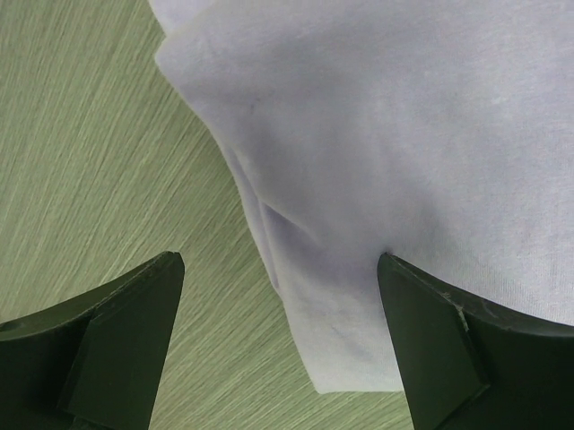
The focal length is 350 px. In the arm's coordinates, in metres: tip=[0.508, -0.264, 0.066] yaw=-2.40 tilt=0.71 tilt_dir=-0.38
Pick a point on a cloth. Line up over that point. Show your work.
Cloth: at (404, 127)
Spot straight below the gripper: (290, 249)
Offset right in the picture ~ 0.046 m
Offset up in the picture ~ 0.054 m
Picture right, in the arm's axes = (cos(yaw), sin(yaw)) = (cos(-2.40), sin(-2.40)) = (-0.737, -0.675)
Picture up, in the arm's axes = (-sin(yaw), cos(yaw)) = (0.675, -0.737)
Move = offset right * picture right + offset up * picture up = 0.046 * (-0.737, -0.675) + 0.054 * (0.675, -0.737) = (0.003, -0.071) m
New position = tip + move = (0.508, -0.264) + (0.003, -0.071) = (0.511, -0.335) m
Length of the move = sqrt(0.003**2 + (-0.071)**2) = 0.071 m
Lined up already (within 0.02 m)? 0.071 >= 0.02, so no
